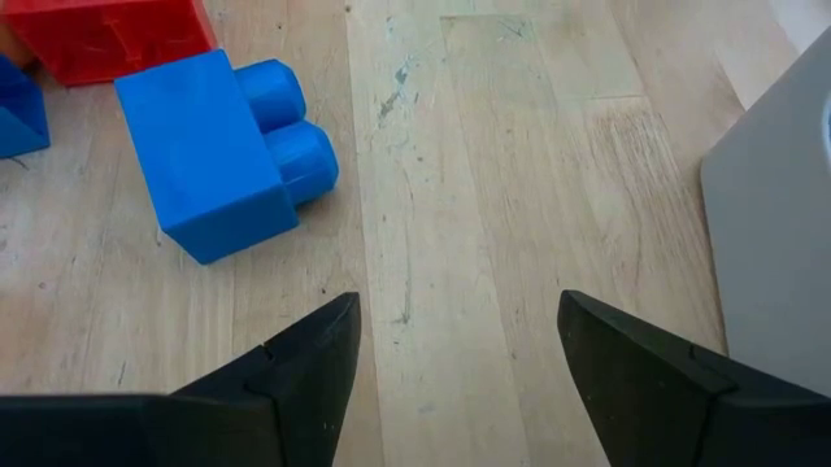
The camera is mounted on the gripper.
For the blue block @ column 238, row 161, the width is 5.5 cm.
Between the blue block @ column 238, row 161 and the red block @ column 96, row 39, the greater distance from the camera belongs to the red block.
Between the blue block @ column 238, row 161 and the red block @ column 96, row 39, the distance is 9.2 cm.
